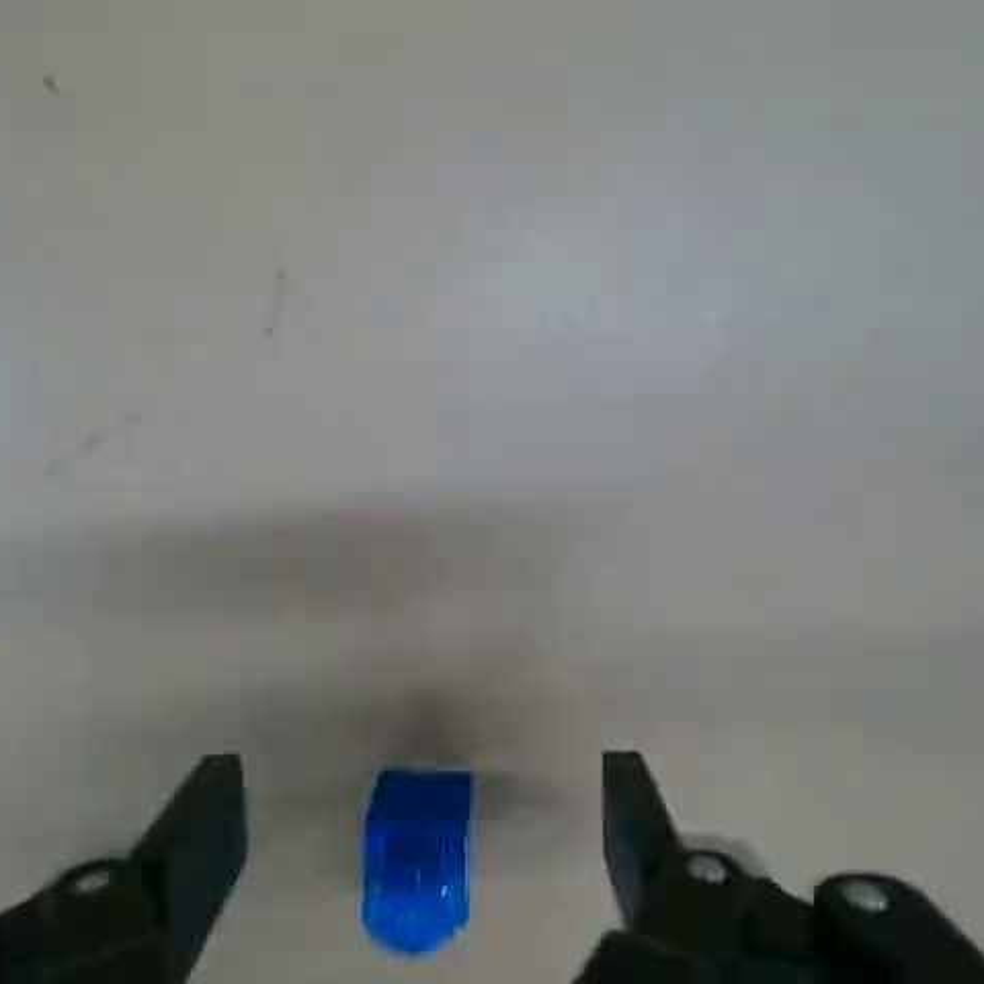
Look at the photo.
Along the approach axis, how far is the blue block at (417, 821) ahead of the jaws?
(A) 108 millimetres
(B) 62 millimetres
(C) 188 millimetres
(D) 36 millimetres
(B)
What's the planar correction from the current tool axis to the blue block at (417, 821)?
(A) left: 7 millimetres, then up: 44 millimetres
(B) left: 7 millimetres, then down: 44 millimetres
(B)
